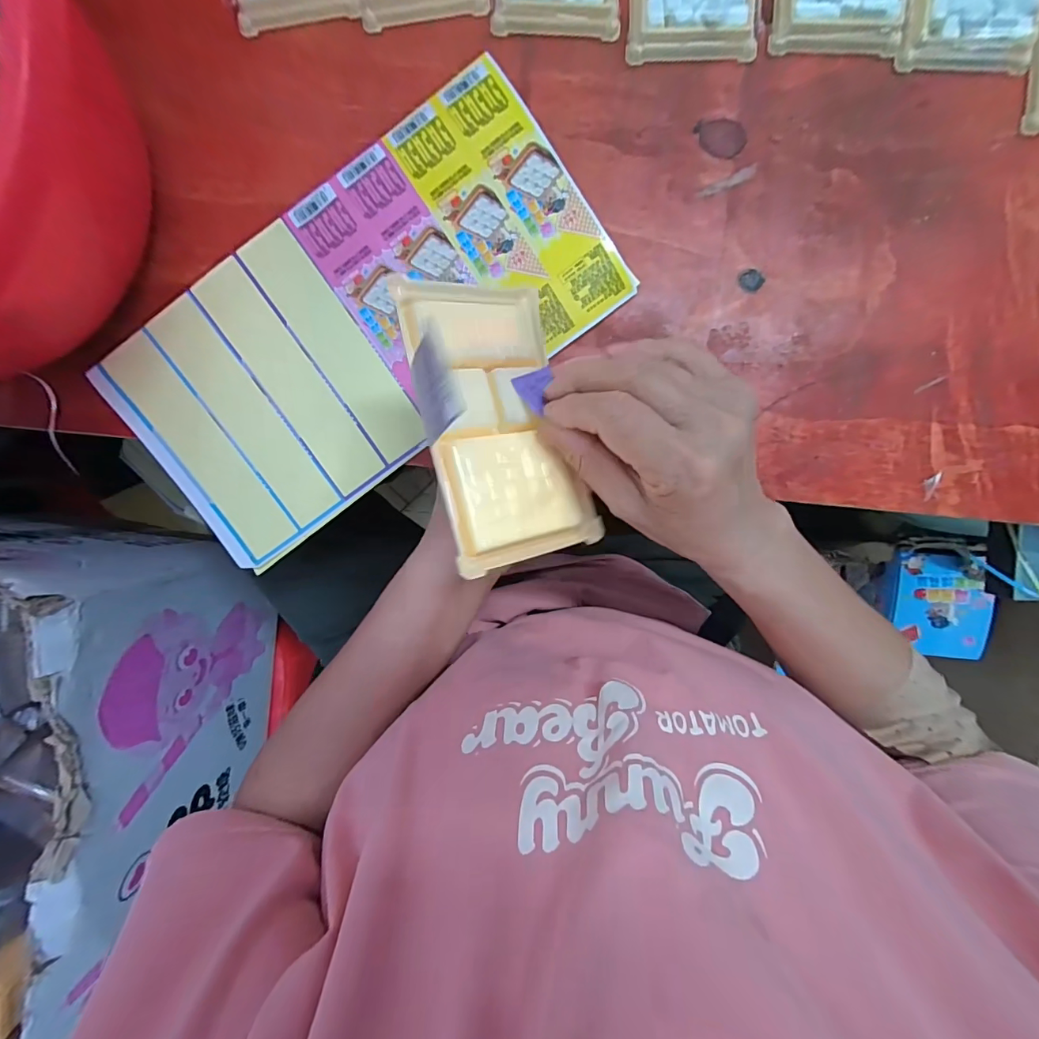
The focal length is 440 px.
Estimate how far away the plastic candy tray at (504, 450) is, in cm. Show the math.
Edge pixels: (450, 282), (522, 562)
True size ≈ 14.1 cm
Size in the image = √((522 - 450)² + (562 - 282)²) = 289 px
Distance from the camera = focal length · true size / size in the image = 440 · 14.1 / 289 = 21.5 cm
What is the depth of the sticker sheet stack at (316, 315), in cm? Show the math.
Edge pixels: (172, 480), (567, 168)
True size ≈ 33.8 cm
Size in the image = √((567 - 172)² + (480 - 168)²) = 503 px
Distance from the camera = focal length · true size / size in the image = 440 · 33.8 / 503 = 29.6 cm
